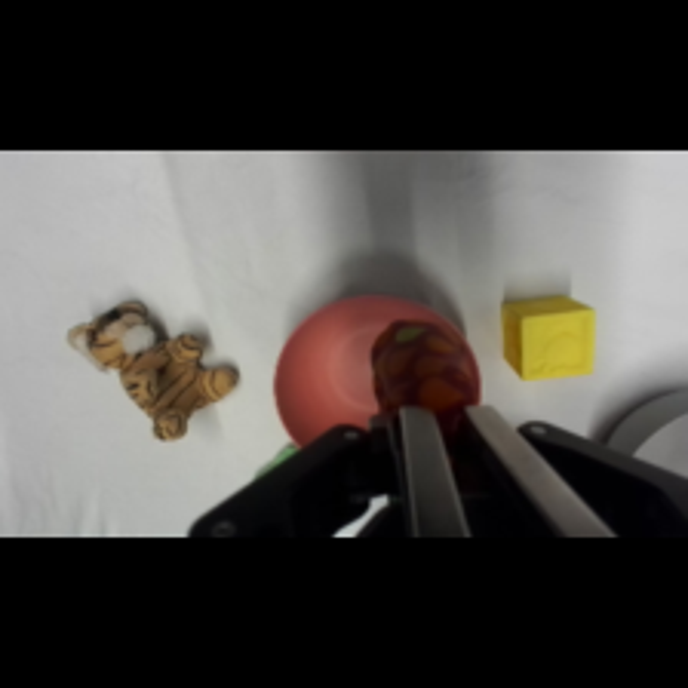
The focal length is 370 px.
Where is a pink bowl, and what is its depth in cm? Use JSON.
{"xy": [330, 376], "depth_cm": 36.8}
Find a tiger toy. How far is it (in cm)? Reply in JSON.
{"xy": [155, 370], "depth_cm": 32.2}
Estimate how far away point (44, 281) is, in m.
0.367
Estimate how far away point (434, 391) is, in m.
0.127
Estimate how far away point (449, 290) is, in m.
0.342
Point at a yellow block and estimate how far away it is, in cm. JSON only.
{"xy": [548, 336], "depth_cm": 30.1}
